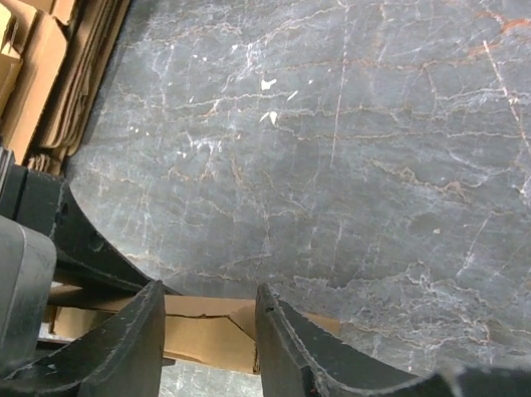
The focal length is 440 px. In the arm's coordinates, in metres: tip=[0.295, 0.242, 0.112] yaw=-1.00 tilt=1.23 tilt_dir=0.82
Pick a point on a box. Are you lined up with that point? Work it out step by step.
Box: pixel (211, 333)
Where the gripper would land, going straight down: (209, 290)
Offset right in the picture ≈ -0.017 m
Offset up in the picture ≈ -0.013 m
Picture right, in the arm's axes = (cos(yaw), sin(yaw)) = (cos(-1.00), sin(-1.00)) = (0.540, -0.841)
Picture up, in the arm's axes = (-sin(yaw), cos(yaw)) = (0.841, 0.540)
Move = offset right * picture right + offset up * picture up = -0.017 * (0.540, -0.841) + (-0.013) * (0.841, 0.540) = (-0.020, 0.007) m
New position = tip + move = (0.295, 0.242) + (-0.020, 0.007) = (0.275, 0.249) m
Distance to move = sqrt((-0.020)^2 + 0.007^2) = 0.021 m
Lined up (within 0.02 m)? 0.021 >= 0.02, so no
